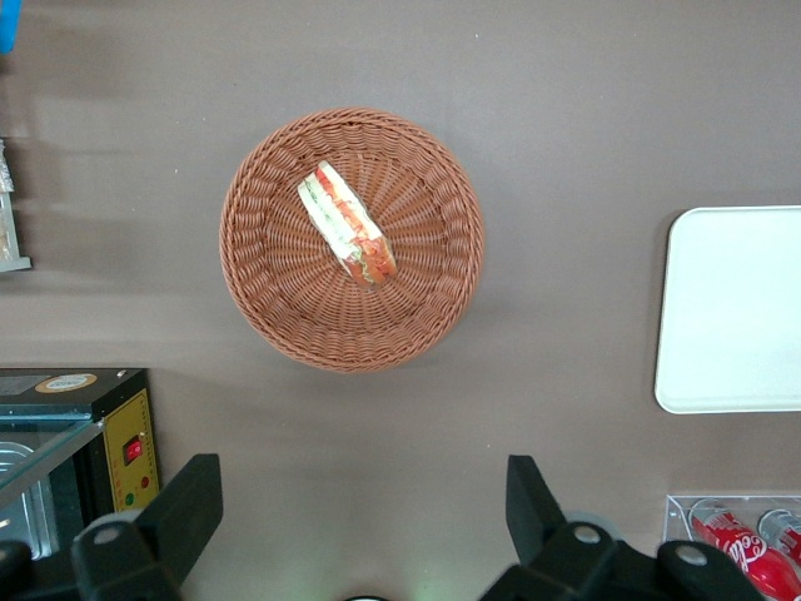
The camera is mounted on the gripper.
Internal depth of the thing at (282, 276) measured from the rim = 4.4 centimeters
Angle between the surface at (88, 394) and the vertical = 1 deg
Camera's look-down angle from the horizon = 79 deg
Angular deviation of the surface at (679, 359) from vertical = 90 deg
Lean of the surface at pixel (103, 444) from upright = 7 deg
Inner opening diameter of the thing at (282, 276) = 27.4 centimeters
